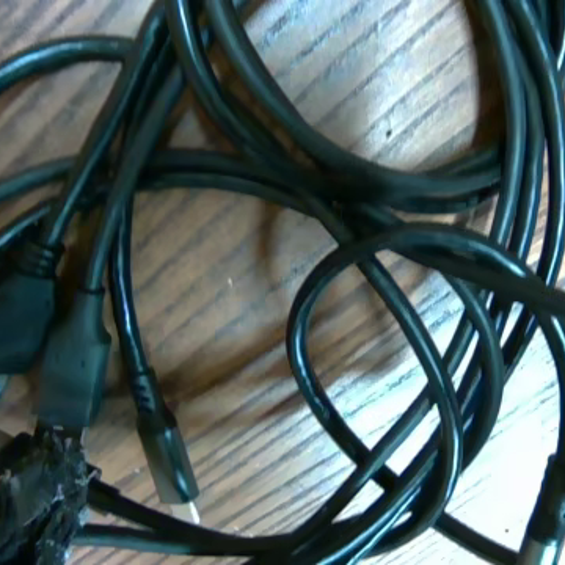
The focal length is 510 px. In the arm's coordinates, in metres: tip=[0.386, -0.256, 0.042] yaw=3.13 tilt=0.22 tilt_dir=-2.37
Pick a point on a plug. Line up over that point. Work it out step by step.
Plug: at (77, 350)
Where the gripper would land: (316, 372)
Offset right in the image ≈ -0.056 m
Offset up in the image ≈ 0.009 m
Image right, in the arm's axes = (cos(yaw), sin(yaw)) = (cos(3.13), sin(3.13)) = (-1.000, 0.012)
Image up, in the arm's axes = (-sin(yaw), cos(yaw)) = (-0.012, -1.000)
Move = offset right × image right + offset up × image up = -0.056 × (-1.000, 0.012) + 0.009 × (-0.012, -1.000) = (0.056, -0.010) m
Target = tip + move = (0.386, -0.256) + (0.056, -0.010) = (0.442, -0.266) m
Distance to move = √(0.056² + (-0.010)²) = 0.057 m
Lined up to begin with (within 0.02 m)? 0.057 ≥ 0.02, so no
